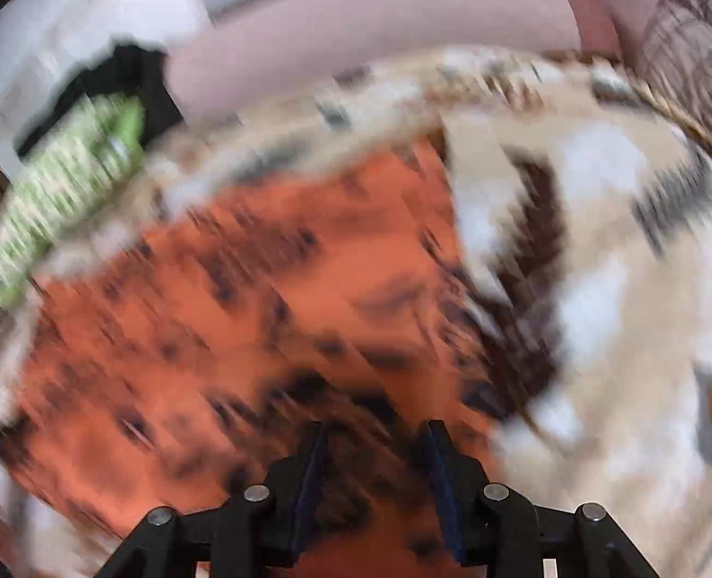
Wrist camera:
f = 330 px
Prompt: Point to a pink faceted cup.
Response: Pink faceted cup not found.

